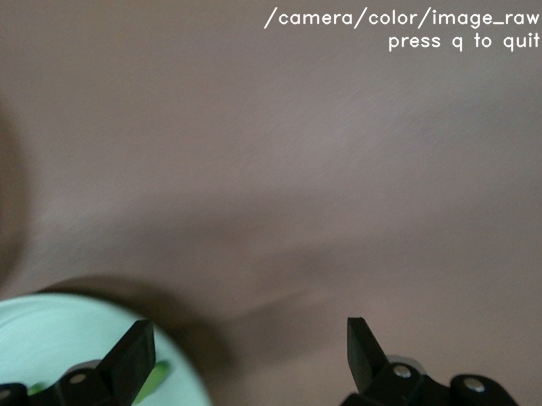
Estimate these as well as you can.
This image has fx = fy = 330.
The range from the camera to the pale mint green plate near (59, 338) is 0.219 meters.
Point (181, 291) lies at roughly 0.222 meters from the camera.
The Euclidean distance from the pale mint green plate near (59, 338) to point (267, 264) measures 0.149 meters.
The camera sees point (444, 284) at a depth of 0.220 meters.
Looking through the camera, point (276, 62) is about 0.210 meters away.
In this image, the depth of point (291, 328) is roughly 0.223 meters.
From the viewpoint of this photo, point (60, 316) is 0.216 meters away.
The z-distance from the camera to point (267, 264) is 0.220 meters.
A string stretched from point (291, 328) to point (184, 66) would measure 0.188 meters.
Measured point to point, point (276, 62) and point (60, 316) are 0.219 meters apart.
